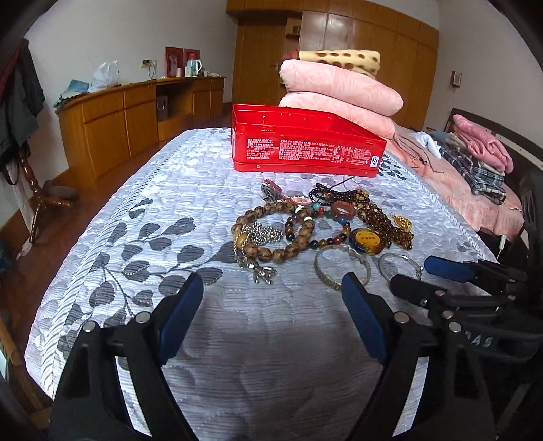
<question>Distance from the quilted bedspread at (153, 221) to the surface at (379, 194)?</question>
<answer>roughly 0.298 meters</answer>
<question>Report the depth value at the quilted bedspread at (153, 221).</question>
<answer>roughly 0.182 meters</answer>
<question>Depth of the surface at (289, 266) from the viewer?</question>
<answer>roughly 0.160 meters</answer>
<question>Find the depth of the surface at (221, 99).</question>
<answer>roughly 2.508 meters</answer>
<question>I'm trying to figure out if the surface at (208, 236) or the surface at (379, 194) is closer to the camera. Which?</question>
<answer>the surface at (208, 236)</answer>
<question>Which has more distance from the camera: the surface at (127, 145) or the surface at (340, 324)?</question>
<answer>the surface at (127, 145)</answer>
